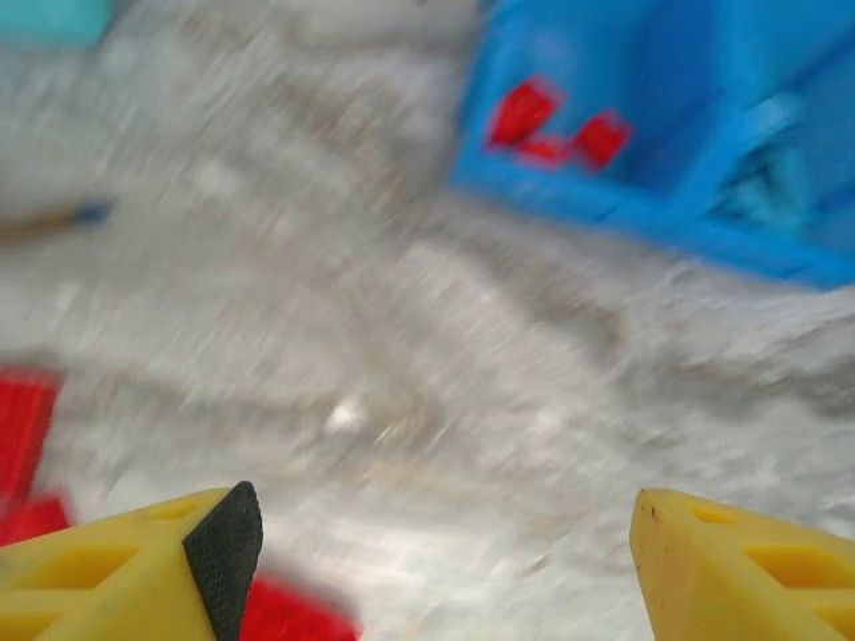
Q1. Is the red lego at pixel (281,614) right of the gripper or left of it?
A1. left

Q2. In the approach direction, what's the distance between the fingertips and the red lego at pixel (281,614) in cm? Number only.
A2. 10.6

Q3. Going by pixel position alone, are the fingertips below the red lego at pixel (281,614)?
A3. no

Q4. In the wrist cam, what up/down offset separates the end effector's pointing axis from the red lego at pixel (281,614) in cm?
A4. down 17.9

